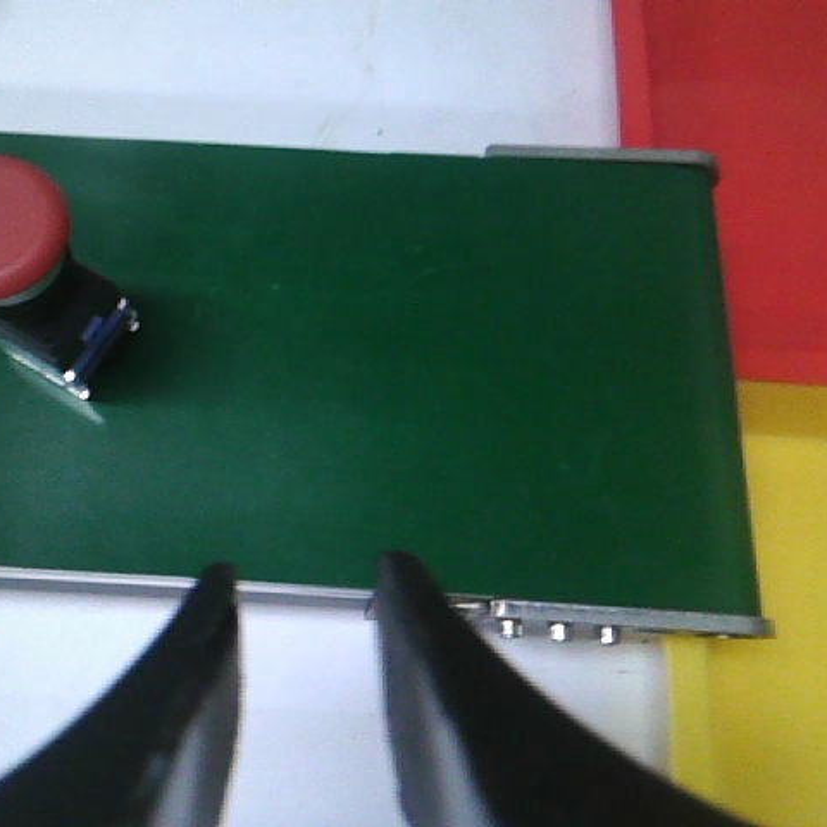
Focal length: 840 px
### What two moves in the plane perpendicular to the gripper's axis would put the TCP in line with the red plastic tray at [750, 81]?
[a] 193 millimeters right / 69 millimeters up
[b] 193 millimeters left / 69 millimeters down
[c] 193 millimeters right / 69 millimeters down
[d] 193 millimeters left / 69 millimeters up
[a]

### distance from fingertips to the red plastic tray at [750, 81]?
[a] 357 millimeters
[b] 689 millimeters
[a]

